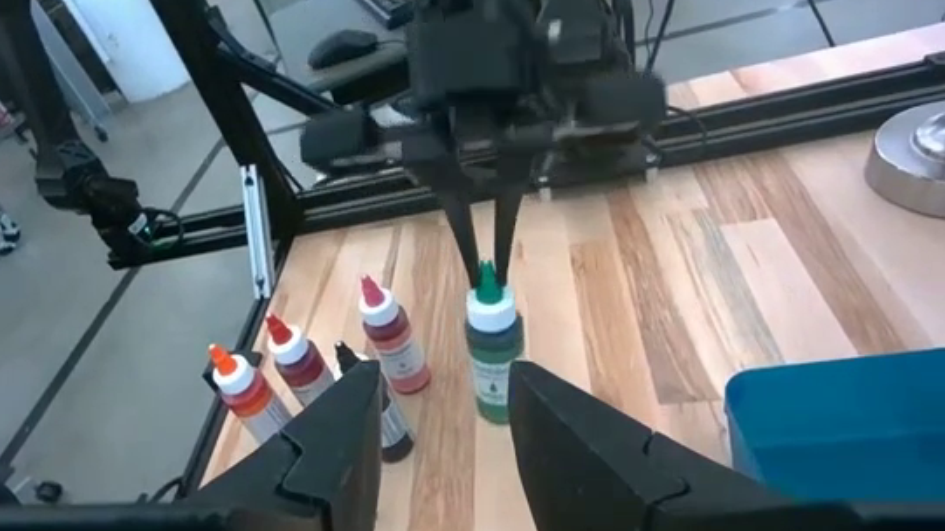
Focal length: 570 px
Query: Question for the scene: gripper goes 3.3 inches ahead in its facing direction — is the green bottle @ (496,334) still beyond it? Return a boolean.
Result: true
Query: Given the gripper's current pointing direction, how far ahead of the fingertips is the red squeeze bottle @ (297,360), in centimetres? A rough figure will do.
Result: approximately 28 centimetres
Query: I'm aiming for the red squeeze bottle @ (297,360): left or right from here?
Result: left
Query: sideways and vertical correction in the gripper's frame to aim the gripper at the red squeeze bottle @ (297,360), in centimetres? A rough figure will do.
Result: left: 8 centimetres and down: 15 centimetres
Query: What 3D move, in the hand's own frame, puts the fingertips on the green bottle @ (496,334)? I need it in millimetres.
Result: right: 49 millimetres, down: 82 millimetres and forward: 193 millimetres
